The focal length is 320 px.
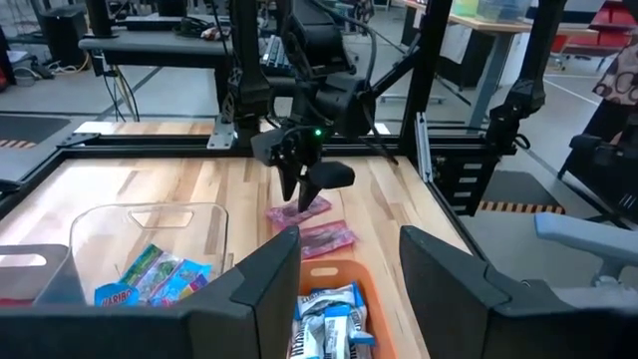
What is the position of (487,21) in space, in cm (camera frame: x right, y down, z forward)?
(102.4, -99.3, 197.3)

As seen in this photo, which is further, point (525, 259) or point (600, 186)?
point (600, 186)

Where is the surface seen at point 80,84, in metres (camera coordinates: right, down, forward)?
(-2.564, -1.042, 3.392)

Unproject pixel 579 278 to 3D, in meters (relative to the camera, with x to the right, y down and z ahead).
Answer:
(1.265, 0.472, 1.568)

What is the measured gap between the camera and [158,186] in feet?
1.935

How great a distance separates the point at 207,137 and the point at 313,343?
0.545 m

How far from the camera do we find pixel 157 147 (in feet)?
2.225

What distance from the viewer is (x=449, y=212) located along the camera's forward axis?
1.894 ft

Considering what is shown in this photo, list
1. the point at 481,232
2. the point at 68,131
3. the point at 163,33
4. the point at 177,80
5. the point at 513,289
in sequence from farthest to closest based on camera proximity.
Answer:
1. the point at 177,80
2. the point at 68,131
3. the point at 481,232
4. the point at 163,33
5. the point at 513,289

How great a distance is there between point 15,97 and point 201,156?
3615 millimetres

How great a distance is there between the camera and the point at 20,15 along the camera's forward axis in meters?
3.767

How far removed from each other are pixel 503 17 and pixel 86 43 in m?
2.244

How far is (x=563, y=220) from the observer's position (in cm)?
79.1

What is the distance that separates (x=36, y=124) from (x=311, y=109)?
3184 mm

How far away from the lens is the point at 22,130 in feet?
8.238

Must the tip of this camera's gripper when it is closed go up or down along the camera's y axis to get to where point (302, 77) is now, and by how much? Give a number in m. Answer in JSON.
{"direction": "up", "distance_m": 0.160}

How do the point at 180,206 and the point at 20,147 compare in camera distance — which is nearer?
the point at 180,206

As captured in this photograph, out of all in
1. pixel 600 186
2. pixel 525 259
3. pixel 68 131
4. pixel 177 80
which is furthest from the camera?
pixel 177 80

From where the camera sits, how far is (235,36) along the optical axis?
1.872 ft

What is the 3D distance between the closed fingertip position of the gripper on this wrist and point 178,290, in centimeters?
32.3

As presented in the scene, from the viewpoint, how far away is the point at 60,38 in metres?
3.613

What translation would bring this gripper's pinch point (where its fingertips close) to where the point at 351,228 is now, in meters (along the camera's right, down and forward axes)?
(0.038, 0.057, 0.419)

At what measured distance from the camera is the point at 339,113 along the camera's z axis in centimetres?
40.1

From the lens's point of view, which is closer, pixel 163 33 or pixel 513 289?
pixel 513 289

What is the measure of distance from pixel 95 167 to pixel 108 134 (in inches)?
4.72

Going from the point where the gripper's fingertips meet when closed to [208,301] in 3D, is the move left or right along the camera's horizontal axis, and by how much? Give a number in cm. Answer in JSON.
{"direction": "left", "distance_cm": 3.1}

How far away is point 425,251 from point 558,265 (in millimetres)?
1985
